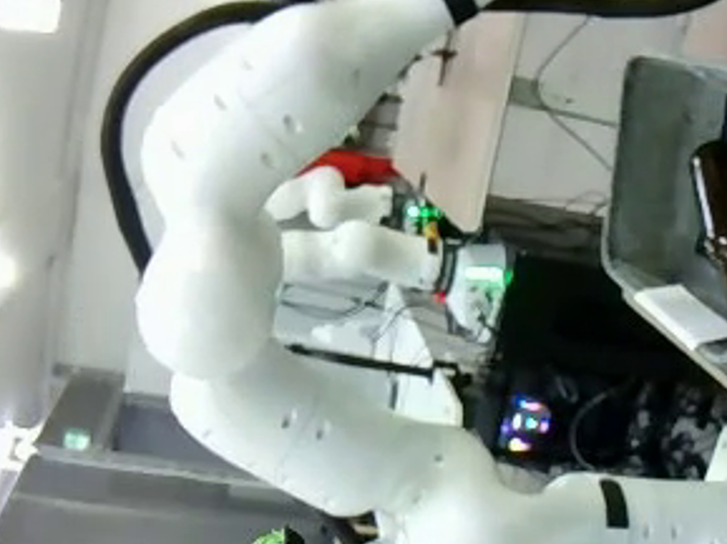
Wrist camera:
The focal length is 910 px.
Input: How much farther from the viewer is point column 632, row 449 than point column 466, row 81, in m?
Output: 0.47 meters
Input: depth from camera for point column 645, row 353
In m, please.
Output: 2.07 meters
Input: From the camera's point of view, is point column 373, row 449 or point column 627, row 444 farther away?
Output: point column 627, row 444
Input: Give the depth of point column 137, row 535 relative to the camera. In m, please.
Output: 4.70 meters
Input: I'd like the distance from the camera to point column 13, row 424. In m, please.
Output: 4.95 meters
